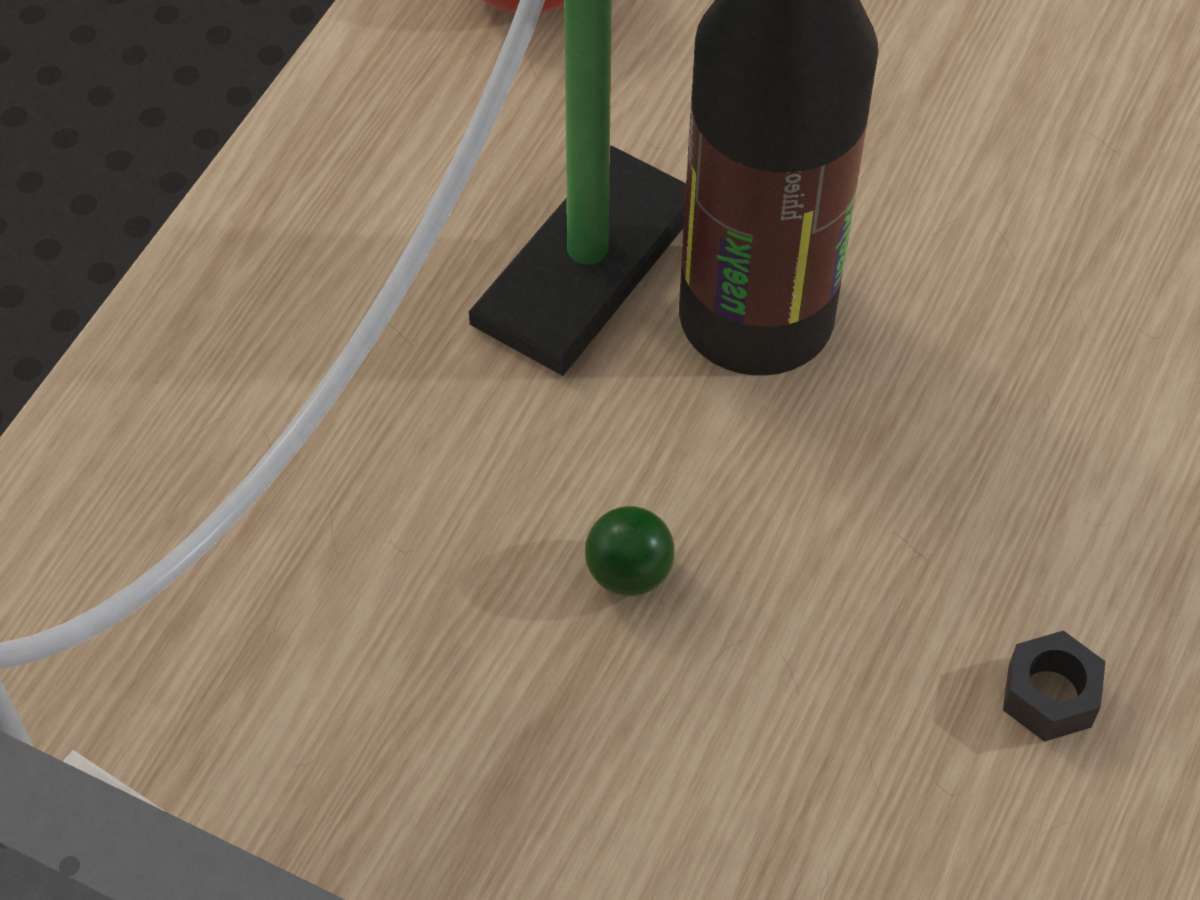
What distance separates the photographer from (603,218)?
1.037 metres

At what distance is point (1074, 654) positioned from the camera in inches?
37.12

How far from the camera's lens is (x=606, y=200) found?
3.373ft

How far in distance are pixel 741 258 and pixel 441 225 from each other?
0.489 feet

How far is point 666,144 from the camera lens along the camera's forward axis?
1122 millimetres

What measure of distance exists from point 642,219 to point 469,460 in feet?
0.507

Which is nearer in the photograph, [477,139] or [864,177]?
[477,139]

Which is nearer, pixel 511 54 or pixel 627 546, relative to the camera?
pixel 511 54

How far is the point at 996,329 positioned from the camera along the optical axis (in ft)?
3.478

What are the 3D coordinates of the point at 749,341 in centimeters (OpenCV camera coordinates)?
(7.0, -5.1, 102.2)

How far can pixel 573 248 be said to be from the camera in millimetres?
1055

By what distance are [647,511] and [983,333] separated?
206 millimetres

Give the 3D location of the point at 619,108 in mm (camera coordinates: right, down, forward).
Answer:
(10, -176, 1134)

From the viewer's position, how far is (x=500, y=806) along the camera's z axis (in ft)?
3.037

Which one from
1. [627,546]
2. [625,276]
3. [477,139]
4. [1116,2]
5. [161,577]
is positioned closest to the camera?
[161,577]

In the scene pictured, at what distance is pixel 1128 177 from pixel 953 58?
114 mm

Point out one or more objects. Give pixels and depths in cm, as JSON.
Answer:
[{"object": "ball", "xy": [629, 551], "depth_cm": 95.0}]

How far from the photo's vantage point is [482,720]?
947mm
